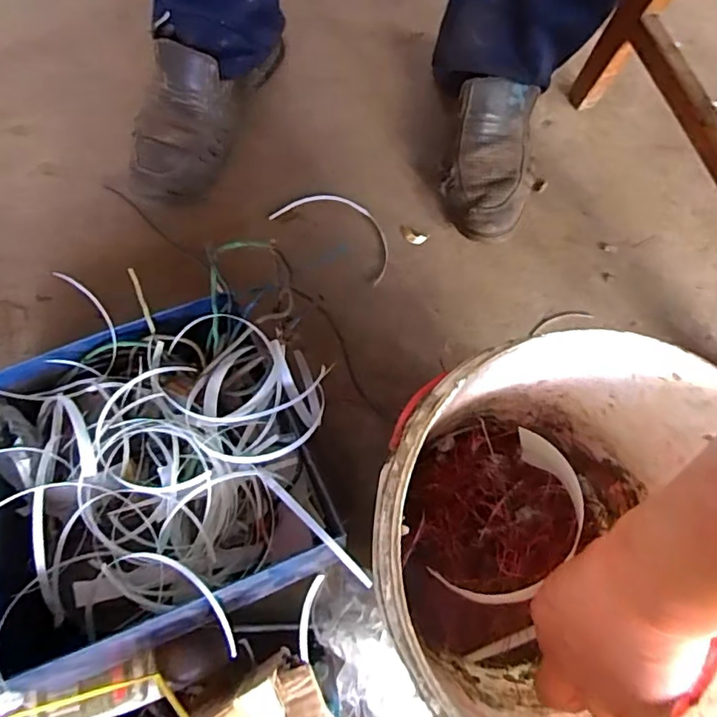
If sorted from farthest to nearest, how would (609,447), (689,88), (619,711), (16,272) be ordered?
(16,272)
(689,88)
(609,447)
(619,711)

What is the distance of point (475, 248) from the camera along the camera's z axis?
0.617 metres

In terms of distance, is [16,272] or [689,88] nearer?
[689,88]

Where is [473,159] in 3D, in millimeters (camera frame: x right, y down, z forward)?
(124, -215, 596)

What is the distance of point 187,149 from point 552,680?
0.585 metres

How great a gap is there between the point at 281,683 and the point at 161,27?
2.096 feet

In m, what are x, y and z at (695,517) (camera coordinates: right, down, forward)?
(0.134, 0.063, 0.219)

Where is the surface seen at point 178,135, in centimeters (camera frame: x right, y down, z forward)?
(-19.5, -24.2, 59.8)

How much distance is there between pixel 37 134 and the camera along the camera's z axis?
64.8 centimetres

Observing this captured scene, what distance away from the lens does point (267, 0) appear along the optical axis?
1.773 feet

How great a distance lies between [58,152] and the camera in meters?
0.651

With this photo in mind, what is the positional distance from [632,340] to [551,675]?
0.685ft

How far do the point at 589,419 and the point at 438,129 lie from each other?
0.399m

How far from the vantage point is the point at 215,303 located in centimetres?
46.8

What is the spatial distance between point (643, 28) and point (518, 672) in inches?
24.00

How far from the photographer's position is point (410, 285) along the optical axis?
598 mm

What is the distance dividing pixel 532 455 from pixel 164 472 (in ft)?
0.953

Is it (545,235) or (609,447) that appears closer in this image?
(609,447)

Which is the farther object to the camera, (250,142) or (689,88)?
(250,142)

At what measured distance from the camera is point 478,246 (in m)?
0.616

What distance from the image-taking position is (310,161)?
646 millimetres

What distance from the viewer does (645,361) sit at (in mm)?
342

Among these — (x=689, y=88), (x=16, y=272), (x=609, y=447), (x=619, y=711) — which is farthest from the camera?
(x=16, y=272)
